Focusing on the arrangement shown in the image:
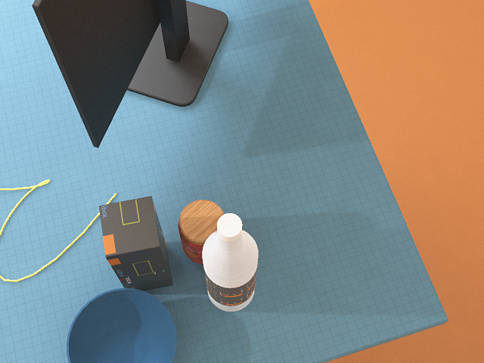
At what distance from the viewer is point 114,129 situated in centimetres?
117.9

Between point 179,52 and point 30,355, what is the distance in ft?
1.89

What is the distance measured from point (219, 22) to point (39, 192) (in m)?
0.46

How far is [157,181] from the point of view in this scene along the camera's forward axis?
3.742 feet

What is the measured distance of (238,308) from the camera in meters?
1.04

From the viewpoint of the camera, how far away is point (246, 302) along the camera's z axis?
1.03 meters

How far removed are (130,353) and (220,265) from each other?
0.26 meters

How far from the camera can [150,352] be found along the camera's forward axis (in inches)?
40.20

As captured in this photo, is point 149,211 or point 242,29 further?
point 242,29

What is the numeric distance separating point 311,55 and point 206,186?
0.33 metres

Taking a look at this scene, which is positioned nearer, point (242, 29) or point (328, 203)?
point (328, 203)

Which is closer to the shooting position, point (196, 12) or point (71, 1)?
point (71, 1)

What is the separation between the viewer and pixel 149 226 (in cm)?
89.2

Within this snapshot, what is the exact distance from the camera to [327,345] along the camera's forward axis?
1.03m

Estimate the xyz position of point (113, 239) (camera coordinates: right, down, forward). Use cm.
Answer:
(-17.2, 7.7, 88.5)

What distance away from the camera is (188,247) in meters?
1.02

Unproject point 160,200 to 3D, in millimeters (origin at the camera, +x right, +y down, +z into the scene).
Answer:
(-138, 33, 1126)
